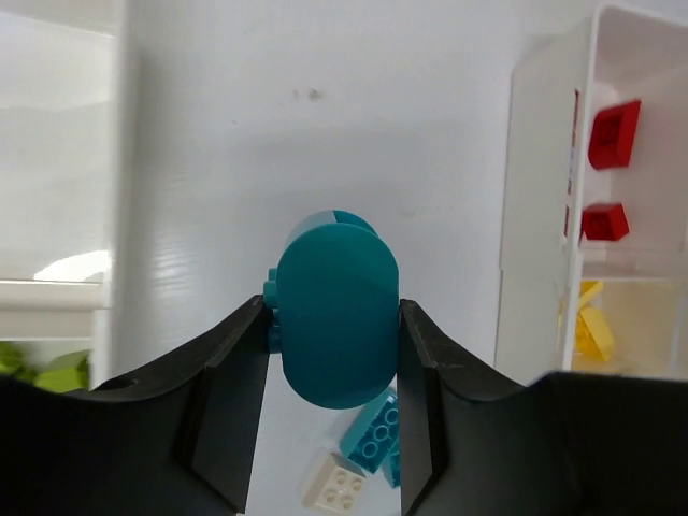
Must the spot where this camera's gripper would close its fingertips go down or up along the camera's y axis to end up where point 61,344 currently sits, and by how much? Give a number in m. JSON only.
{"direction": "down", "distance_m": 0.039}

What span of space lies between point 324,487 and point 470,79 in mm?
363

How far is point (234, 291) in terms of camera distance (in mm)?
318

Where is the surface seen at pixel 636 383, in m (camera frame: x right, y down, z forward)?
(0.023, 0.010, 0.033)

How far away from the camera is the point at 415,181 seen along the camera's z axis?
0.356m

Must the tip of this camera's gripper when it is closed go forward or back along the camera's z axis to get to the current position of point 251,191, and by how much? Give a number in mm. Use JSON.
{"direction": "forward", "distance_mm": 166}

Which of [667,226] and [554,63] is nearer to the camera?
[554,63]

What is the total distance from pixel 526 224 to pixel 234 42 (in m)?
0.269

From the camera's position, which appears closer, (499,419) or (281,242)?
(499,419)

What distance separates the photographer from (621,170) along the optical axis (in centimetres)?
41.2

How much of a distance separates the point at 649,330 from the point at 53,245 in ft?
1.603

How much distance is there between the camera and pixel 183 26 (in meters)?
0.292

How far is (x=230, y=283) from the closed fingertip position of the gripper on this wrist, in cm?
18.5

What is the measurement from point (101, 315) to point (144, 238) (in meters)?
0.099

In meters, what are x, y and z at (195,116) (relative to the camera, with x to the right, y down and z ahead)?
(-0.106, -0.103, 0.299)

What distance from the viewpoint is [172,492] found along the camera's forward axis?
7.2 centimetres

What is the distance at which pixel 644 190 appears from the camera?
0.391 m

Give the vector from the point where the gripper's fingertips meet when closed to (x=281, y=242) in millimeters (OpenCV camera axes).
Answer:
(-42, -32, 177)

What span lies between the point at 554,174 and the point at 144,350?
33.3cm

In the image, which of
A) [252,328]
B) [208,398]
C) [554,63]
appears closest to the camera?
[208,398]

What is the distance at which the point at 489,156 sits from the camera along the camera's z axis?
0.376 m

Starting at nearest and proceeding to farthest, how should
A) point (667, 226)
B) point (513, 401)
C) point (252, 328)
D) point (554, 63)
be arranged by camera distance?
point (513, 401) < point (252, 328) < point (554, 63) < point (667, 226)

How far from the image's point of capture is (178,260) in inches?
11.97

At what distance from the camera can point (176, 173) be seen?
11.76 inches

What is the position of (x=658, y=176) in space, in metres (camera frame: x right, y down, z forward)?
(0.286, -0.077, 0.379)

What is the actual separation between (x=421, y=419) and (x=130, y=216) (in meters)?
0.273

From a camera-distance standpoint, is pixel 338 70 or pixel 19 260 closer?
pixel 19 260
